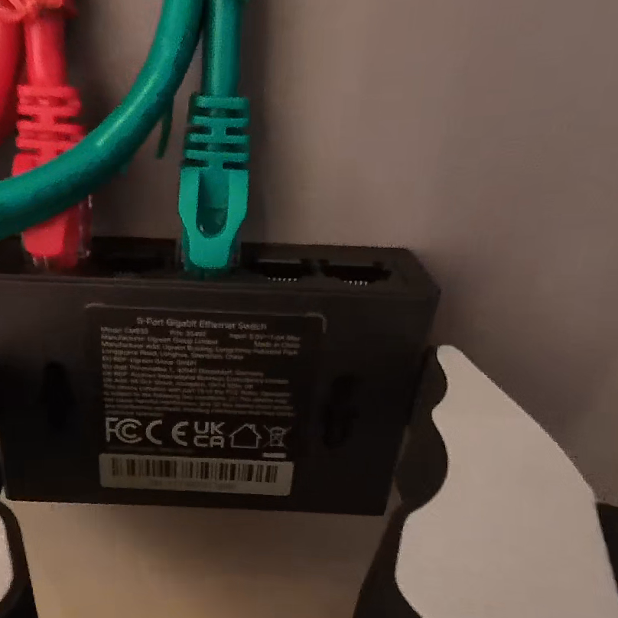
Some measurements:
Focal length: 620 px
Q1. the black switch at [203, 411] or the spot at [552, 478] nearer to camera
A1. spot at [552, 478]

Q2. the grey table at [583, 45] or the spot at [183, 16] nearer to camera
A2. spot at [183, 16]

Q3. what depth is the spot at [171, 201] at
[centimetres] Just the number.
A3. 12.3

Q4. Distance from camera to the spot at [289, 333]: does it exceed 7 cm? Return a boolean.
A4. True

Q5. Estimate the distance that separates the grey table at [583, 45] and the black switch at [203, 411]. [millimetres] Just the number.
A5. 94

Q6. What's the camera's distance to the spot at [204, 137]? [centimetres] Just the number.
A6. 10.4

